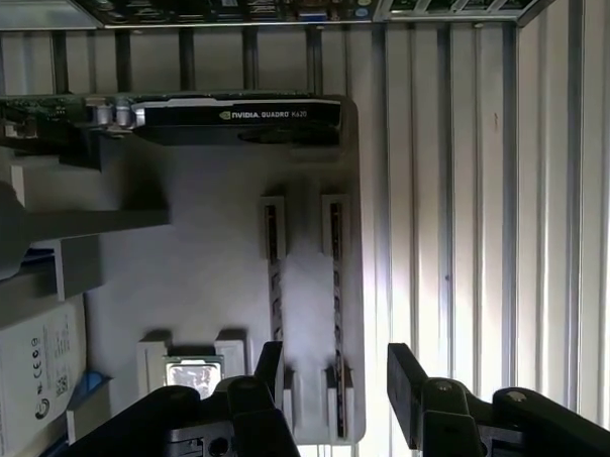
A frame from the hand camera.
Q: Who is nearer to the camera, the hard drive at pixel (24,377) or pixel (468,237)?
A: the hard drive at pixel (24,377)
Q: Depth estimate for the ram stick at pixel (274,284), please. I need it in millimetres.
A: 230 mm
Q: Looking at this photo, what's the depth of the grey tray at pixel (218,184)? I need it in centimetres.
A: 24.1 cm
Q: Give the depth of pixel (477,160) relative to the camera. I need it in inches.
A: 9.5 in
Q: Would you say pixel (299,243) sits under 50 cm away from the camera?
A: yes
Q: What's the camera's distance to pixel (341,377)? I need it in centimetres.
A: 23.0 cm
